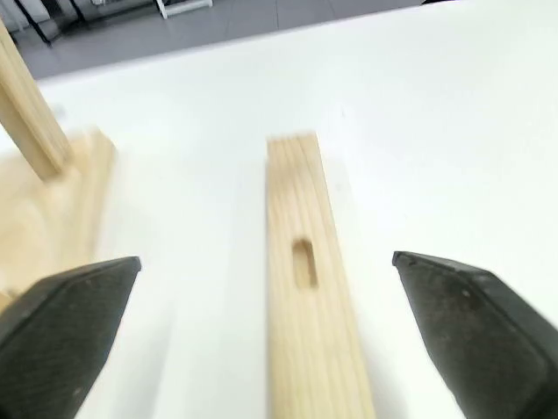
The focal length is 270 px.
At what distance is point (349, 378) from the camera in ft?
0.341

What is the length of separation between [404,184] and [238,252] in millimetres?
123

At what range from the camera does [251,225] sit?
0.183 metres

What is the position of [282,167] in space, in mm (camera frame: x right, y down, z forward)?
(2, -29, 188)

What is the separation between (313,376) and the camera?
0.350 feet

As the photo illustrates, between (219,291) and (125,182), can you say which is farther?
(125,182)

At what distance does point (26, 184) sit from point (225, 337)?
233mm

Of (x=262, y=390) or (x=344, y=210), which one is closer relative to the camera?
(x=262, y=390)

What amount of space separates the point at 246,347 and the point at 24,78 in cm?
25.3

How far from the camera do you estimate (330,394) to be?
0.334ft

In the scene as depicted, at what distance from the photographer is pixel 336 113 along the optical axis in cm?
24.1

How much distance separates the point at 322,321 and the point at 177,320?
0.086 meters

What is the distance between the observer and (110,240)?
202 millimetres

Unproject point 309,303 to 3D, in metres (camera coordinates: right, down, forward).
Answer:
(0.015, 0.045, 0.126)

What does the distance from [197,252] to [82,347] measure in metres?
0.109

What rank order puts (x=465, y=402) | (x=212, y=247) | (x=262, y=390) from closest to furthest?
(x=465, y=402) < (x=262, y=390) < (x=212, y=247)

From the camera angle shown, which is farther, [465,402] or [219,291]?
[219,291]

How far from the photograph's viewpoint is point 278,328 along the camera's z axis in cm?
12.2

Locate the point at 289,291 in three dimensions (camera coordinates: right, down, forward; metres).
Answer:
(0.006, 0.041, 0.131)

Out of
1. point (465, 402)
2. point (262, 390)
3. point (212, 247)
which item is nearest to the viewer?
point (465, 402)

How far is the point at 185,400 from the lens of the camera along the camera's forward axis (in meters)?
0.125

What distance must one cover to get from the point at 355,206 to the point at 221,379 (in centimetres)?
13.0

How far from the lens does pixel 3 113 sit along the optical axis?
0.636 ft
